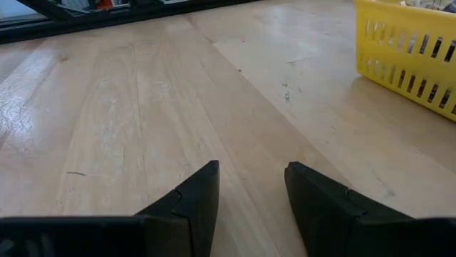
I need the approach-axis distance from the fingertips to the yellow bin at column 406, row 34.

0.059 m.

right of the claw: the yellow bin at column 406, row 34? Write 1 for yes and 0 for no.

1

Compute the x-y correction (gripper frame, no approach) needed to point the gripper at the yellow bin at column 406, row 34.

0.100 m to the right / 0.061 m up.

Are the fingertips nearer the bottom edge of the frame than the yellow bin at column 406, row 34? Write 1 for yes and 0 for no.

1.

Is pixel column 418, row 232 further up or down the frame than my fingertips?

Down.

